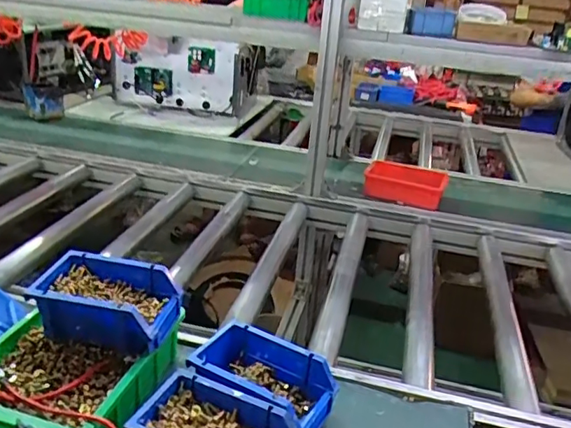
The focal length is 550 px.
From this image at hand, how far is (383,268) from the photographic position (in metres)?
2.45

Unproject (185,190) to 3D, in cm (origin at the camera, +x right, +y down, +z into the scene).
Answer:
(-24.5, -5.8, 135.5)

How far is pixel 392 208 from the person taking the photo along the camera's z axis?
1.31 meters

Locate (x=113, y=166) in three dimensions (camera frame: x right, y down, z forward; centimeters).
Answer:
(-43.2, -11.9, 138.6)

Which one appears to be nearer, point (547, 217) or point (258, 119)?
point (547, 217)

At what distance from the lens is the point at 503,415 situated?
0.74 meters

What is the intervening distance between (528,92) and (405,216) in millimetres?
1171

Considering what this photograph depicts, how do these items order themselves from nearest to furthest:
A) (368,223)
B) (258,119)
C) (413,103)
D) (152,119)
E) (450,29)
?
1. (450,29)
2. (368,223)
3. (152,119)
4. (258,119)
5. (413,103)

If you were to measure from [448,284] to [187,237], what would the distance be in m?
1.11

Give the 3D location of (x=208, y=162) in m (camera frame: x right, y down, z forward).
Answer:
(-0.198, -0.132, 1.415)

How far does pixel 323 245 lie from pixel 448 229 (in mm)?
610

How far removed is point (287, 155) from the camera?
1.53 meters

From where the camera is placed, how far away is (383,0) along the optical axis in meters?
1.08

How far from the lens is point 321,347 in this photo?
0.89 metres

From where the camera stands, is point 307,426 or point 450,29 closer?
point 307,426

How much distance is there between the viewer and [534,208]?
1.40 meters

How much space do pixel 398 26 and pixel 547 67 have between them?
32.4 centimetres

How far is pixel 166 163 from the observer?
1.40m

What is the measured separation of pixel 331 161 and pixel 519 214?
1.630 feet

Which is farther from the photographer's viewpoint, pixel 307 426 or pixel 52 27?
pixel 52 27

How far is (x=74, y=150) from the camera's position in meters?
1.42

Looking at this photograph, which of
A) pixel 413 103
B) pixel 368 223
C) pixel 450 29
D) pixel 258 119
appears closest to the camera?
pixel 450 29

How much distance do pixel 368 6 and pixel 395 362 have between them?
4.281 ft
